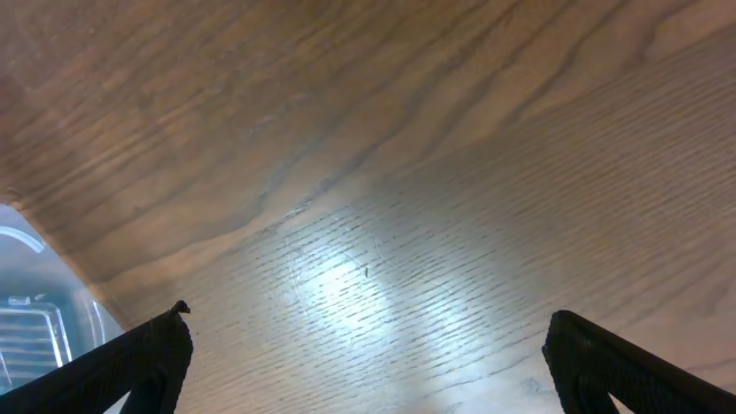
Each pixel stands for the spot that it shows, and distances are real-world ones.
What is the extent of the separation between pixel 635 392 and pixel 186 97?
0.723ft

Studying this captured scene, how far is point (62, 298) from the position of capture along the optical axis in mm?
250

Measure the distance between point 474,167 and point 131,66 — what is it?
7.70 inches

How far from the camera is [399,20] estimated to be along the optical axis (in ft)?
0.618

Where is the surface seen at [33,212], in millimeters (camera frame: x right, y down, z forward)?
(-205, 4, 228)

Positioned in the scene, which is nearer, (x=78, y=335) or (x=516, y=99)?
(x=516, y=99)

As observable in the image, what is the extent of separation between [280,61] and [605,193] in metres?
0.201

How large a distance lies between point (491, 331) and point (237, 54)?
0.769 ft

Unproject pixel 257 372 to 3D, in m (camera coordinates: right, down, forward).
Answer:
(-0.079, 0.122, 0.271)

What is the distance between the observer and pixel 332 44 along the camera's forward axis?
193mm

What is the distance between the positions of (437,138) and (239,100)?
0.111 meters

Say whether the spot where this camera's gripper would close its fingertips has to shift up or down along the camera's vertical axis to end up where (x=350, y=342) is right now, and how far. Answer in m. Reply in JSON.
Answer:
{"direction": "down", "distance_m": 0.060}

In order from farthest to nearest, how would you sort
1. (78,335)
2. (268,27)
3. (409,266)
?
(78,335) → (409,266) → (268,27)

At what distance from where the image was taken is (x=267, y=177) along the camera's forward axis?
0.718 feet

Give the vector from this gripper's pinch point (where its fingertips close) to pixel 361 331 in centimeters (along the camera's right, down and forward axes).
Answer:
(-0.2, 5.2, 16.2)

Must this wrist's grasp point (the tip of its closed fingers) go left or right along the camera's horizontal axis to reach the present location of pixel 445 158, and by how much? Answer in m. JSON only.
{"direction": "right", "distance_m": 0.046}

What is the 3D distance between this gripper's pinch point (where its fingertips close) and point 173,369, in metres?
0.047

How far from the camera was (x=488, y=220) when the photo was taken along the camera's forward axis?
0.742 ft

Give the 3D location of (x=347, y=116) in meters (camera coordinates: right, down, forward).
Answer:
(-0.009, -0.049, 0.206)

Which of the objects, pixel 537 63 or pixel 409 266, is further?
pixel 409 266

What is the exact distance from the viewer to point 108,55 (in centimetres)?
19.6

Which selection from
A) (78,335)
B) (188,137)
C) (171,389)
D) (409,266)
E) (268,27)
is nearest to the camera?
(171,389)

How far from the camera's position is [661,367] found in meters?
0.065

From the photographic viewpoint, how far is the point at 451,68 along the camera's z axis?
196 mm

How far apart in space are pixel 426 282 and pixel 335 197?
0.082 metres

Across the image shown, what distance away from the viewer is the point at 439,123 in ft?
0.676

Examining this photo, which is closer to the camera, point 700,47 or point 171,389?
point 171,389
